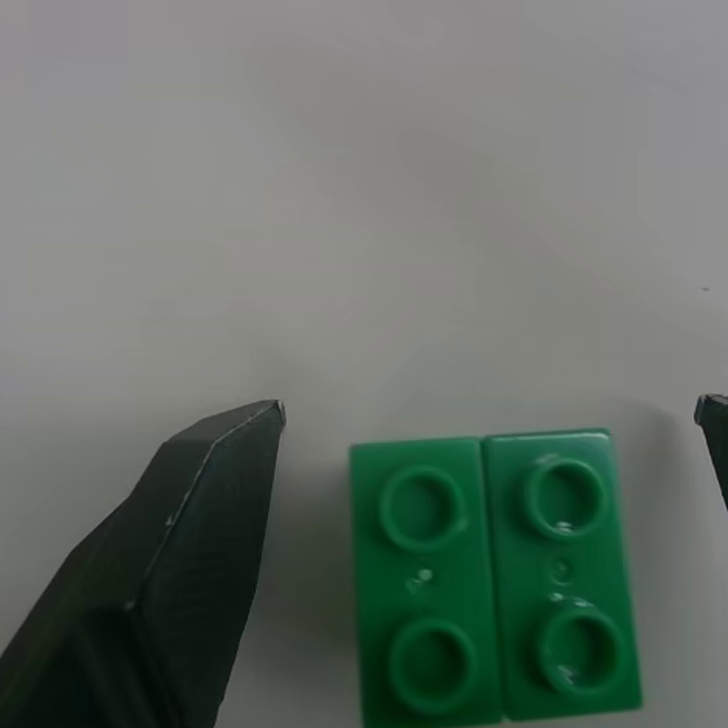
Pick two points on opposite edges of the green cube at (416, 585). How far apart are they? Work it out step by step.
Actual size ≈ 1.7 cm
Opposite edges: (358, 589), (491, 581)
Apparent size = √((491 − 358)² + (589 − 581)²) = 133 px
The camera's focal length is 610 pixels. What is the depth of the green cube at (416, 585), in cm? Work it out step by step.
Depth = focal length × actual size / apparent size = 610 × 1.7 / 133 = 7.8 cm
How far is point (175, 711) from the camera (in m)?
0.060
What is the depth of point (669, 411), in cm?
11.1
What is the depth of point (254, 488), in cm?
8.6
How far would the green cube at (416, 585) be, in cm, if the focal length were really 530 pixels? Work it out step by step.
Depth = focal length × actual size / apparent size = 530 × 1.7 / 133 = 6.8 cm
